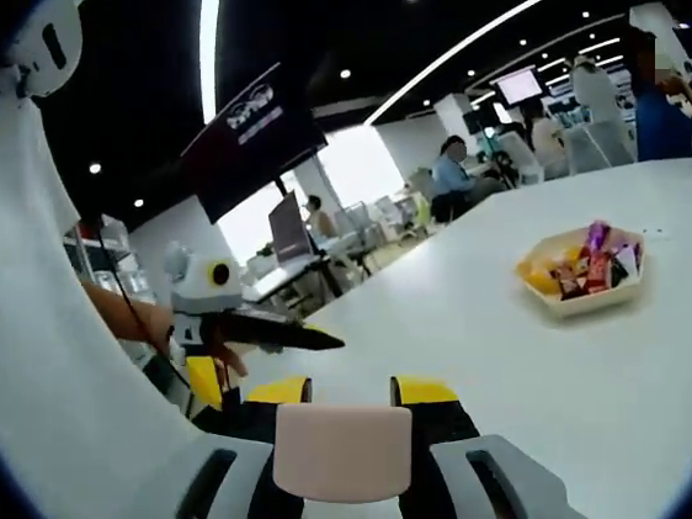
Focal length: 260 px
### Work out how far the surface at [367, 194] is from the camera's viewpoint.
about 540 centimetres

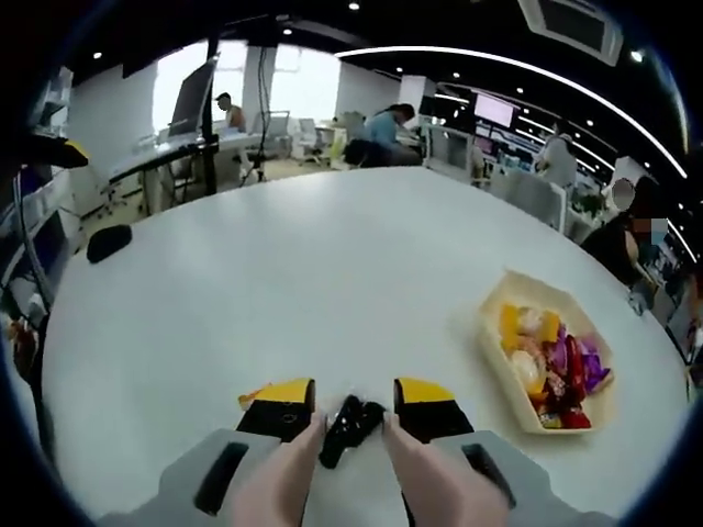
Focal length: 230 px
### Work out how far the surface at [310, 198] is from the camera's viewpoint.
about 41 centimetres

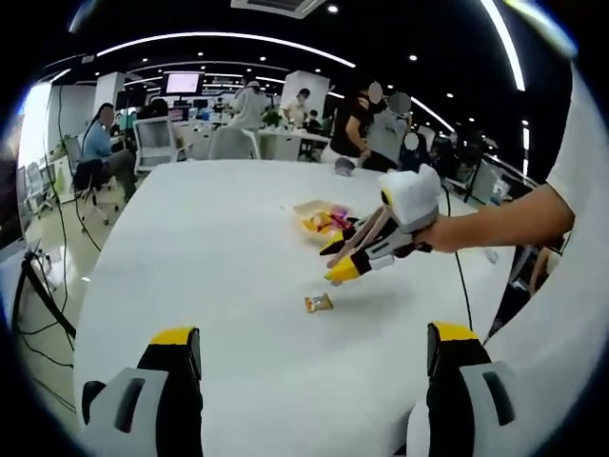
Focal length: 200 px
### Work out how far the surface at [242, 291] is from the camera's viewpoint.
about 30 centimetres

